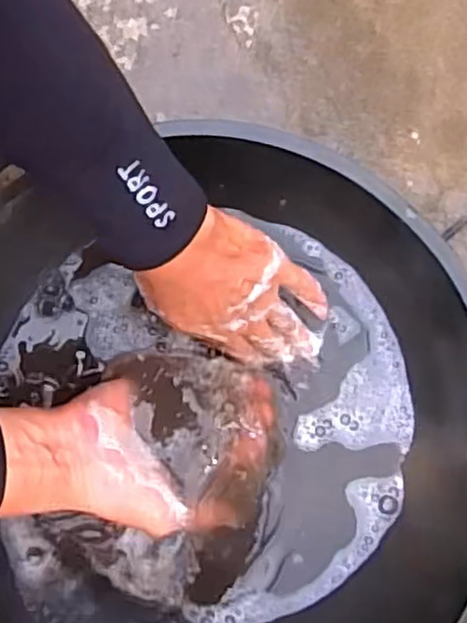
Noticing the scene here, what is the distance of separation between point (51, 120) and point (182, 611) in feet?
1.198

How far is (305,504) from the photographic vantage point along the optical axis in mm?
520

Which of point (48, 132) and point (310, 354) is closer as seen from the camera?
point (48, 132)

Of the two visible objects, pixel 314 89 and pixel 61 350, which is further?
pixel 314 89

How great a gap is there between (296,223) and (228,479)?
191 millimetres

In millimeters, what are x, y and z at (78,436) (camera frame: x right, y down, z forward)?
(-93, 74, 422)

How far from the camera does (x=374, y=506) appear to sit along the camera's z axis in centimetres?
51.8

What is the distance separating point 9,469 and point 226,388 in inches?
5.62

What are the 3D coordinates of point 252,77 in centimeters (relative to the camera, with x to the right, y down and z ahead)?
(1.6, -20.3, 60.3)

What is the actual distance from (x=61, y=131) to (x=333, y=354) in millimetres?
286

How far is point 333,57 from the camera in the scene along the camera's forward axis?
0.611 m

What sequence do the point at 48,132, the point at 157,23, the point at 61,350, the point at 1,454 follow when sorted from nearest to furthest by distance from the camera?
the point at 48,132 < the point at 1,454 < the point at 61,350 < the point at 157,23

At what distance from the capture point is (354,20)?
62.1cm

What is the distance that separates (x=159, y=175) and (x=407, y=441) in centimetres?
28.0

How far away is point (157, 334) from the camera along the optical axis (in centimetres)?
51.4

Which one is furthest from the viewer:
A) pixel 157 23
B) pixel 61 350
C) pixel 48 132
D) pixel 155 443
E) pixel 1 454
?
pixel 157 23

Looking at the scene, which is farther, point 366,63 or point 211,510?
point 366,63

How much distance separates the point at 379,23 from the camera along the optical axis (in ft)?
2.039

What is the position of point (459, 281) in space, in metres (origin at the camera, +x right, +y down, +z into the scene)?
(0.144, -0.020, 0.470)

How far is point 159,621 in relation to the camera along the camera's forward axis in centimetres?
50.5

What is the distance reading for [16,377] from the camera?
501 millimetres

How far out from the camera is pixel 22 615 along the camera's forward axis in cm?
45.9

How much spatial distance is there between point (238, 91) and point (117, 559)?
38.6 centimetres
